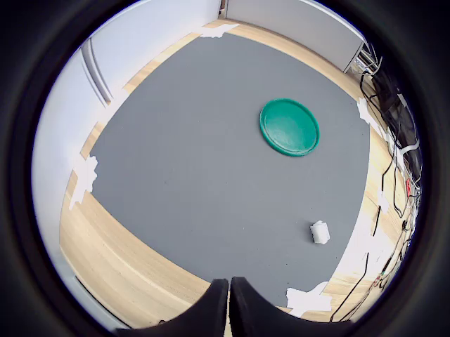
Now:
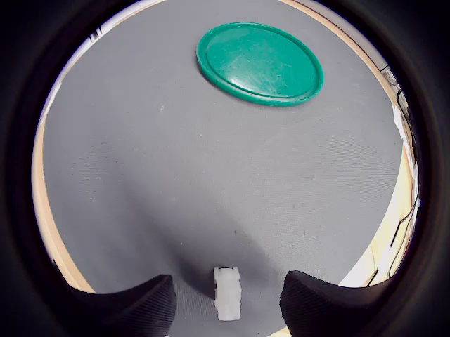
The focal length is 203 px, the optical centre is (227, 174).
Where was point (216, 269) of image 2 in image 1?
[311, 226]
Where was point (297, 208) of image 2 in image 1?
[327, 191]
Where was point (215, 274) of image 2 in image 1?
[311, 228]
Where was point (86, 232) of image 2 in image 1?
[243, 250]
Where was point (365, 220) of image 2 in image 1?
[356, 184]
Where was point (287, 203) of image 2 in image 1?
[323, 191]
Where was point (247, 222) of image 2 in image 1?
[314, 203]
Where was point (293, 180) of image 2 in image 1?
[322, 181]
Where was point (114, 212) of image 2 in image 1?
[262, 227]
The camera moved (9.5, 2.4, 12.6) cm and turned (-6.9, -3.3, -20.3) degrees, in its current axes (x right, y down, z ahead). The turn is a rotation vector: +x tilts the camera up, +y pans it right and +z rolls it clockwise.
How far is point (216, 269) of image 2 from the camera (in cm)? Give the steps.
Match in image 1: (311, 226)
Lens distortion: too large to triangulate
Depth by eye ≈ 9.0 cm
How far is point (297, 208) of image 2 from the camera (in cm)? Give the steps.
Match in image 1: (327, 191)
Lens distortion: too large to triangulate
Depth by eye ≈ 9.7 cm
